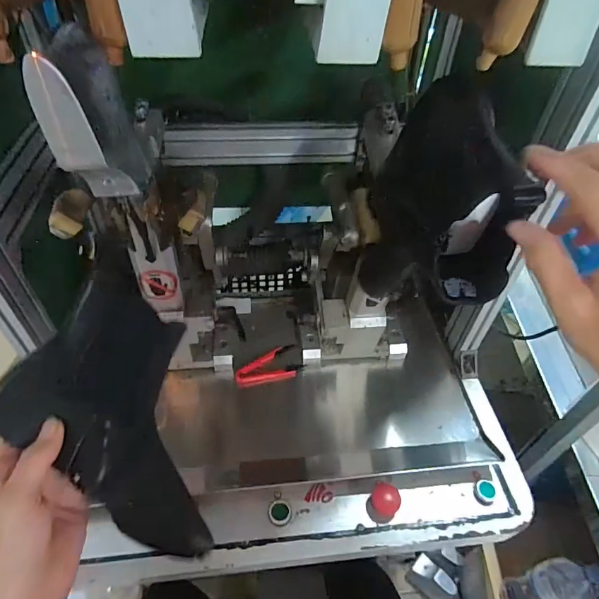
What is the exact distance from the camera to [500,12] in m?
0.31

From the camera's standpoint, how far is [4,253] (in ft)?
1.74

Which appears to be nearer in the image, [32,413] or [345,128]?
[32,413]

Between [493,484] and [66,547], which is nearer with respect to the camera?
[66,547]

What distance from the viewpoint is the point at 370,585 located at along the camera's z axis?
736mm

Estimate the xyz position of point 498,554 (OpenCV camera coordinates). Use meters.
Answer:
(0.499, 0.641, 1.074)

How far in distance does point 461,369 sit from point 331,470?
29.0 cm

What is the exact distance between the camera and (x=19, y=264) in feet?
1.84

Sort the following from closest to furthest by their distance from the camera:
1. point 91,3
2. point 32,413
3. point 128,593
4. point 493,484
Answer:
point 91,3, point 32,413, point 493,484, point 128,593

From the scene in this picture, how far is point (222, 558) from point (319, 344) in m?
0.34

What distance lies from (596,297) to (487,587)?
108.9 cm

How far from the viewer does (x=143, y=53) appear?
295 mm

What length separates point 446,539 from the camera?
21.66 inches

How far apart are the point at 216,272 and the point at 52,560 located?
18.19 inches

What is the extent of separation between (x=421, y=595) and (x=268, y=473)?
709 mm

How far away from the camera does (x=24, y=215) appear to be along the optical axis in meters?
0.57

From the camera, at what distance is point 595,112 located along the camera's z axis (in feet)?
1.42

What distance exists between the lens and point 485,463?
0.62 meters

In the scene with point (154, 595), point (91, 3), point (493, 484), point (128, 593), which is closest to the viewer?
point (91, 3)

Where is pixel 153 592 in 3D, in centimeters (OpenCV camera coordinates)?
(-23.8, 47.7, 69.1)

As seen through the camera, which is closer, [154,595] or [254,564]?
[254,564]

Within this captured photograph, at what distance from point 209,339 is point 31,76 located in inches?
18.52

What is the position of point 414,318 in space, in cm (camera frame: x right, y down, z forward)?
(20.8, 3.5, 77.3)
